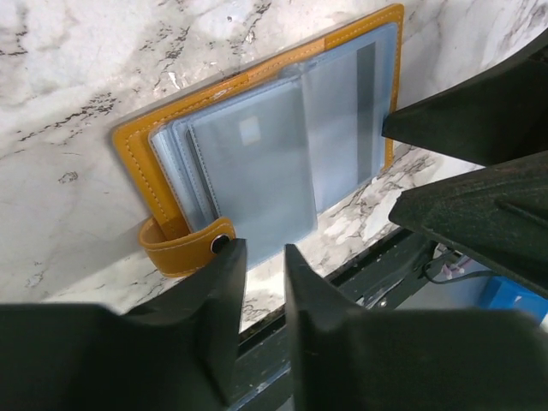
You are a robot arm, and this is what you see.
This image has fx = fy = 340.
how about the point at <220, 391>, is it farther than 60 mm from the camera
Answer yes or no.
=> Yes.
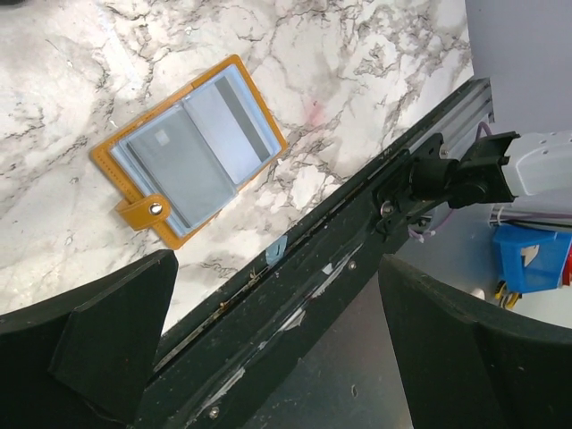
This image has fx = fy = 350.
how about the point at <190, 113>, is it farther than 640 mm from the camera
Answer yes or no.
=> No.
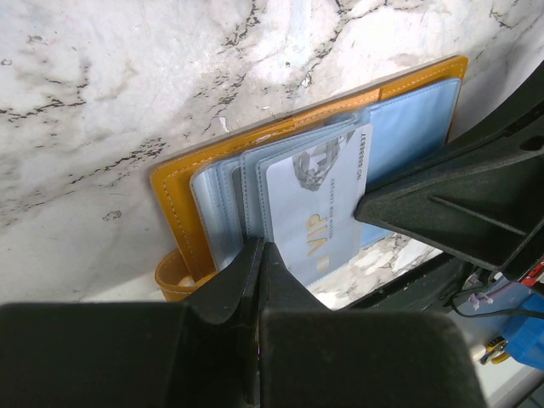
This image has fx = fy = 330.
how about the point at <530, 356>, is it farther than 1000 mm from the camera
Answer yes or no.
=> No.
